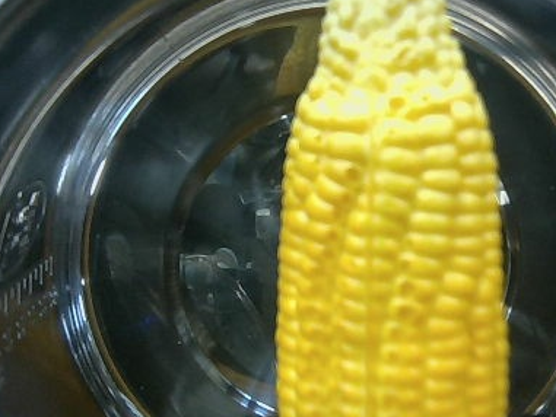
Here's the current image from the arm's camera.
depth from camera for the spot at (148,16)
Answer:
6.8 inches
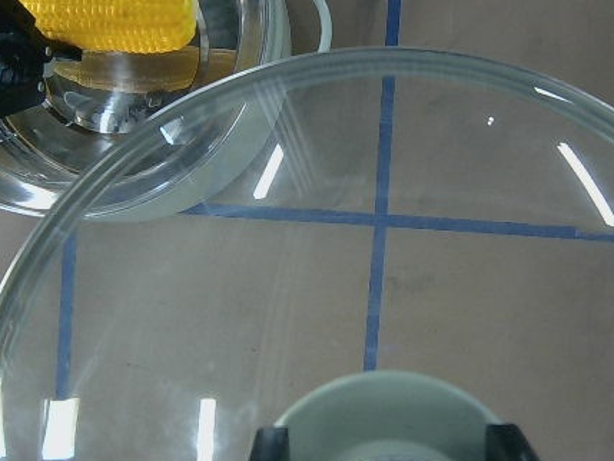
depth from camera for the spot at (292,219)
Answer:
19.6 inches
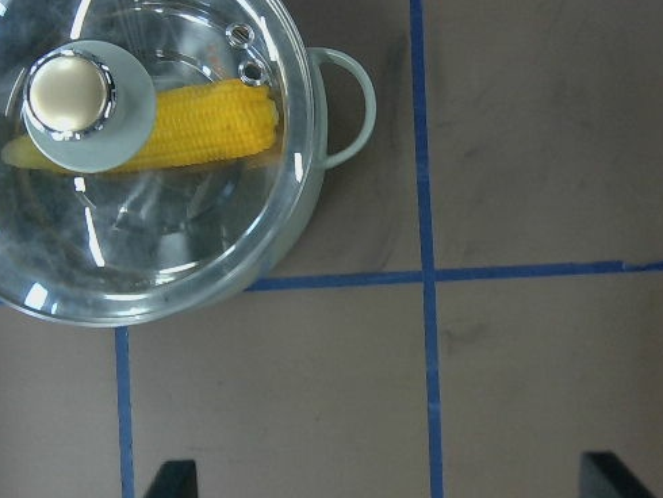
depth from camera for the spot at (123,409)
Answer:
19.6 inches
